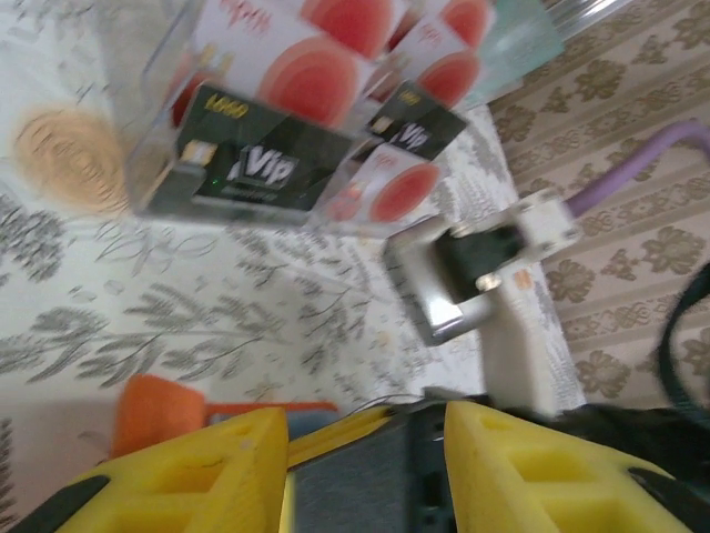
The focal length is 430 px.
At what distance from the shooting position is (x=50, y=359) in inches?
4.95

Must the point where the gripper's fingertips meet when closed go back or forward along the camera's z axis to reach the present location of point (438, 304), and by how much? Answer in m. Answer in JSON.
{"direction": "forward", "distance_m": 0.046}

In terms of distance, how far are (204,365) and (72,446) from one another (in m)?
0.049

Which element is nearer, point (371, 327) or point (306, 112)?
point (306, 112)

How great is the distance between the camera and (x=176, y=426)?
137 mm

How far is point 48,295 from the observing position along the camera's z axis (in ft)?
0.428

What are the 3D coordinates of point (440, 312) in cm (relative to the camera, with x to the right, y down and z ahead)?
(2.6, 1.5, 14.0)

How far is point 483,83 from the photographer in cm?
42.5

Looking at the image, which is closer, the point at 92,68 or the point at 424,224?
the point at 424,224

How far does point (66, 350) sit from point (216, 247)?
0.072 meters

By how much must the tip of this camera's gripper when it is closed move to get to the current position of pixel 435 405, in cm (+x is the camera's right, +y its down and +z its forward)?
(2.1, 0.8, 3.7)

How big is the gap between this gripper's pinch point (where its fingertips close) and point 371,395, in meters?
0.145

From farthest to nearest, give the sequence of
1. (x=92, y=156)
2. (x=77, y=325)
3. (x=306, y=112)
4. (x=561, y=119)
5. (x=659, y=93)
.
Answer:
(x=561, y=119) → (x=659, y=93) → (x=306, y=112) → (x=92, y=156) → (x=77, y=325)

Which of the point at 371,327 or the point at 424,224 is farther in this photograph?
the point at 371,327

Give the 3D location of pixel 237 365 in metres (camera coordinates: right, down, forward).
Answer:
(-0.049, 0.040, 0.175)

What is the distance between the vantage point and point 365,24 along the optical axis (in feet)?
0.633

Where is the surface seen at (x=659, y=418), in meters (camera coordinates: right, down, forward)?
(0.103, 0.051, 0.146)

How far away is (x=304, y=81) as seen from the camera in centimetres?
18.0

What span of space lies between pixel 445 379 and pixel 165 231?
0.212 meters

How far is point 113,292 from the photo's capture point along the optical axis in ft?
0.479

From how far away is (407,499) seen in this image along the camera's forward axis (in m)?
0.119

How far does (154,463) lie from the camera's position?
6.8 cm

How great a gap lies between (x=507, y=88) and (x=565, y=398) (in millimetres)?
360

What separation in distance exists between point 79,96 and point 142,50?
4.5 centimetres

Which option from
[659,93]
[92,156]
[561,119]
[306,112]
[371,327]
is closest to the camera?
[92,156]

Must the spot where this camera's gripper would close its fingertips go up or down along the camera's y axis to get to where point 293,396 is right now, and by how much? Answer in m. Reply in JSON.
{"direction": "down", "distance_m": 0.023}

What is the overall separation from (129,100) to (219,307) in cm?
9.1
